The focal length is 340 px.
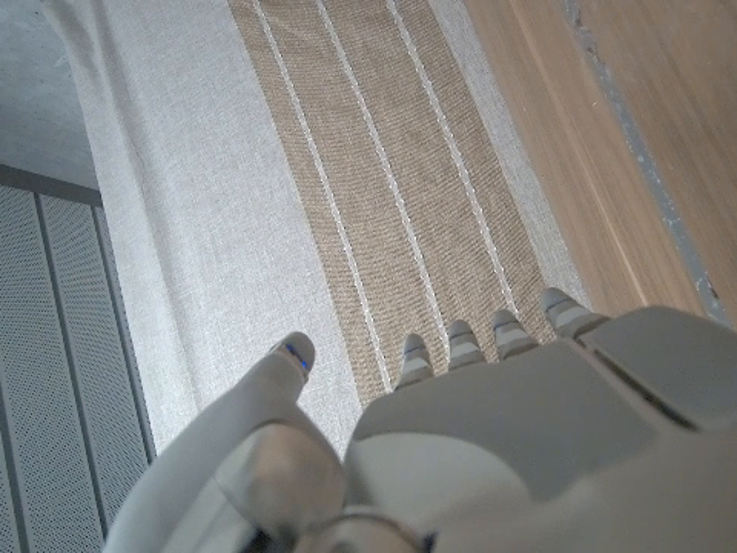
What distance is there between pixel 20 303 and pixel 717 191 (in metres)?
1.555

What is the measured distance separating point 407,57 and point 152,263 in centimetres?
57.5

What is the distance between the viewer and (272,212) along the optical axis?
60.2 centimetres

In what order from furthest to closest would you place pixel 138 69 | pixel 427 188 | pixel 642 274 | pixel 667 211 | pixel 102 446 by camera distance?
pixel 102 446, pixel 138 69, pixel 427 188, pixel 642 274, pixel 667 211

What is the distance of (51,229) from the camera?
1.261 meters

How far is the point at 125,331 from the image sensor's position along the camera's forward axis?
133.9 centimetres

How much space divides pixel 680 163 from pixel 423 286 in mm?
339

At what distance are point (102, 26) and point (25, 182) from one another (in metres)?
0.785

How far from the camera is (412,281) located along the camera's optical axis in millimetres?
512

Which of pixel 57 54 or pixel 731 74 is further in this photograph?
pixel 57 54

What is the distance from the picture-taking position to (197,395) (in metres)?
0.622

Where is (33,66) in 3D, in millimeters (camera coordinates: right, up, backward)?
(-887, 510, -991)

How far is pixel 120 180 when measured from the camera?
730mm

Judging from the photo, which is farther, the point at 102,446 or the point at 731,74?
the point at 102,446

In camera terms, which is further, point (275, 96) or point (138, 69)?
point (138, 69)

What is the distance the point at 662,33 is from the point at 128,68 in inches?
35.35

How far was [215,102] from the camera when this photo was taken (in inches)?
26.08

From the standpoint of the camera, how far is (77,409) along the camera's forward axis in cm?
112.5

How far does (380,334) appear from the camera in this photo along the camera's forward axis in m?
0.521

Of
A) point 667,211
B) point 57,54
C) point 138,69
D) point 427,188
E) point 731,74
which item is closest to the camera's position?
point 731,74

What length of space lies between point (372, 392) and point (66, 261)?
51.33 inches

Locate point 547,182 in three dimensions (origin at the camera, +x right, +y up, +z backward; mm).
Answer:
(236, 113, -437)

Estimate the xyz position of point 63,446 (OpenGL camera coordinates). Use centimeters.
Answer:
(-90.7, -46.9, -105.9)
